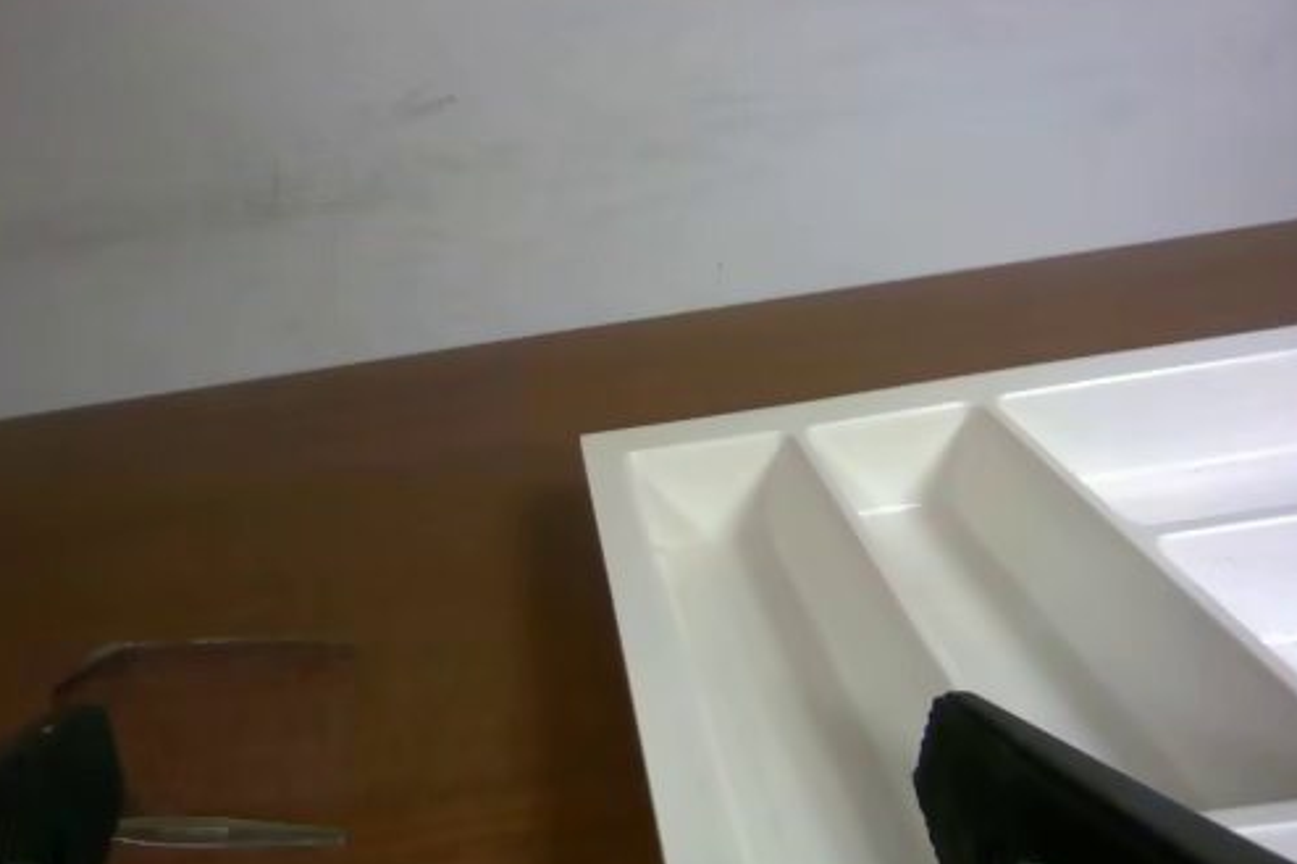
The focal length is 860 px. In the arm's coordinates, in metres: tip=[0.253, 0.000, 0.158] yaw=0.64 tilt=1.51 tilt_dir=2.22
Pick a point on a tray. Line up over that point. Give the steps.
Tray: at (1056, 537)
Spot straight below the gripper: below the picture
Error right in the picture ≈ 0.189 m
Error up in the picture ≈ 0.205 m
Picture right, in the arm's axes = (cos(yaw), sin(yaw)) = (cos(0.64), sin(0.64)) = (0.802, 0.597)
Picture up, in the arm's axes = (-sin(yaw), cos(yaw)) = (-0.597, 0.802)
Move = error right × picture right + error up × picture up = 0.189 × (0.802, 0.597) + 0.205 × (-0.597, 0.802) = (0.029, 0.277) m
New position = tip + move = (0.253, 0.000) + (0.029, 0.277) = (0.282, 0.277) m
Length of the move = √(0.029² + 0.277²) = 0.279 m
Lined up before the move (within 0.02 m)? 0.279 ≥ 0.02, so no
